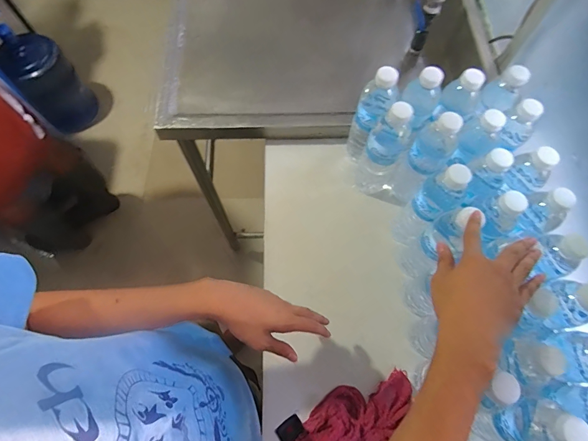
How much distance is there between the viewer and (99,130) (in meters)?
1.83

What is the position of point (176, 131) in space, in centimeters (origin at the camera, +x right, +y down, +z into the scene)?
(-23.5, -17.8, 70.2)

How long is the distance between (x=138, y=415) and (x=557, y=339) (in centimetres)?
47.7

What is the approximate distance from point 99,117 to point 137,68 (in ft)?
1.14

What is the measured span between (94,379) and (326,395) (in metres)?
0.39

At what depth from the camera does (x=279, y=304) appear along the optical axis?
1.502 ft

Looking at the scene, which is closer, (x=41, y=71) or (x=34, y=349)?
(x=34, y=349)

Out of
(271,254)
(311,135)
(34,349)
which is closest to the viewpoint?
(34,349)

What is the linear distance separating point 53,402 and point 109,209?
152.1 cm

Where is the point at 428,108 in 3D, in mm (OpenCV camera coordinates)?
(224, -188, 587)

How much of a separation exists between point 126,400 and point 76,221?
1.50 meters

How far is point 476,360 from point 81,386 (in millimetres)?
312

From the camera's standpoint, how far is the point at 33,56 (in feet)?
4.76

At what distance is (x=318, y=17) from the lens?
37.38 inches

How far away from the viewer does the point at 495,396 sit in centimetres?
36.3

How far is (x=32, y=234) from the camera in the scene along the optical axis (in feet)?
4.79

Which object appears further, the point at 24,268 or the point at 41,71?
the point at 41,71

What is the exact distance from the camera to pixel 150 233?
1.68 m

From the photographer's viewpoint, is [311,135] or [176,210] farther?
[176,210]

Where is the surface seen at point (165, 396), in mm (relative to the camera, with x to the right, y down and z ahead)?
(-116, 159, 317)

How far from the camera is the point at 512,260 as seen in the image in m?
0.39

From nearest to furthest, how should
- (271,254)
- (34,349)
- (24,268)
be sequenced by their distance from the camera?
(34,349) < (24,268) < (271,254)

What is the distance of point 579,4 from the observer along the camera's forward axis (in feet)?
1.62
